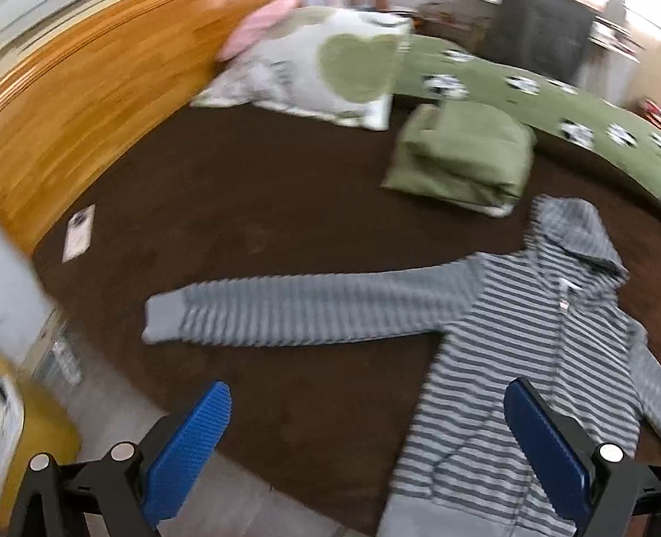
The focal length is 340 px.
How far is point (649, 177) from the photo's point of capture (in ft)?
2.026

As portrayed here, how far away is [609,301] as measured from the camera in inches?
20.43

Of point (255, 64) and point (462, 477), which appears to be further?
point (255, 64)

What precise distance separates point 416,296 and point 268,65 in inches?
31.47

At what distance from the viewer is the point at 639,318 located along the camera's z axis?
50.7 cm

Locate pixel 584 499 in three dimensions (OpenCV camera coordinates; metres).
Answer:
(0.060, 0.055, 0.051)

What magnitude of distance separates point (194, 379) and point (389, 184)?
0.527 m

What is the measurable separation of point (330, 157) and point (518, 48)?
42.71 inches

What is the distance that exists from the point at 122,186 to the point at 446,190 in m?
0.813

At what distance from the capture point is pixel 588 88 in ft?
4.672

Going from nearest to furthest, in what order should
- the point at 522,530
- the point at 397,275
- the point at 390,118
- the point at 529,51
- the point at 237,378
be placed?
the point at 522,530, the point at 237,378, the point at 397,275, the point at 390,118, the point at 529,51

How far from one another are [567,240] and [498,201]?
0.187 metres

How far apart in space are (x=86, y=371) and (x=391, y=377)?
1094 mm

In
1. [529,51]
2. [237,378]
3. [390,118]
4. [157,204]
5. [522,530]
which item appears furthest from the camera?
[529,51]

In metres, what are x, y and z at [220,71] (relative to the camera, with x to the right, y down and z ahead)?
(-0.411, -0.711, 1.056)

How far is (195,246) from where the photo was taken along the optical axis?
65.8 centimetres

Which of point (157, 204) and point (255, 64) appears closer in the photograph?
point (157, 204)

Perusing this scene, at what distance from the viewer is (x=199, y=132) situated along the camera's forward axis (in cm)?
90.4

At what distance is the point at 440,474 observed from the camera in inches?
15.24

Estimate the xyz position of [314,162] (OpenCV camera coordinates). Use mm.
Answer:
(-39, -251, 791)

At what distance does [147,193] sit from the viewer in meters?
0.768

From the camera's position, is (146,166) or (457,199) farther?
(146,166)

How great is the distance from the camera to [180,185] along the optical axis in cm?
77.2
